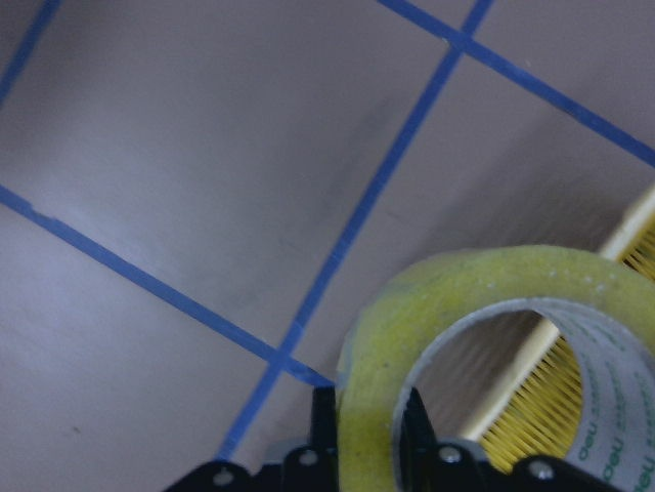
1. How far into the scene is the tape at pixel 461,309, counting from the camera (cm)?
13.6 centimetres
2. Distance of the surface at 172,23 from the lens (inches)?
12.2 inches
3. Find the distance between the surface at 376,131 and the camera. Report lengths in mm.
309 millimetres
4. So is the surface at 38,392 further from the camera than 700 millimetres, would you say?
no
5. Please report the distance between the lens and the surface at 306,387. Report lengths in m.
0.313 metres
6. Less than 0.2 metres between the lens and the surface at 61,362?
no
